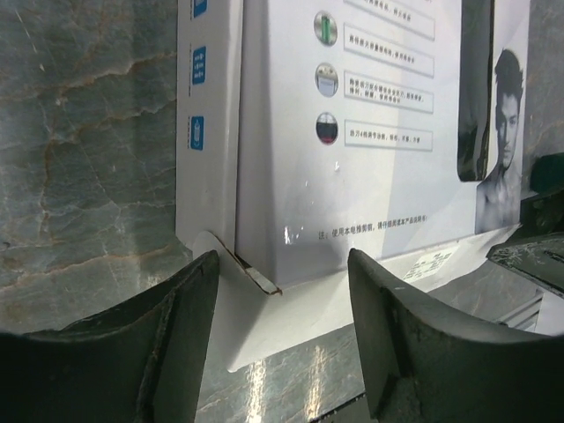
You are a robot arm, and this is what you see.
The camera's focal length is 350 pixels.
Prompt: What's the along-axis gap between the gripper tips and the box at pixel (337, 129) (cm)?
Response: 4.1

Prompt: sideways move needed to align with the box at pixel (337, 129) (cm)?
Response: right 2.4

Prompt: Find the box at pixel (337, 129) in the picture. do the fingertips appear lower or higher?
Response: lower

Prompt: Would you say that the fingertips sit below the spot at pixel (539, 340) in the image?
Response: no

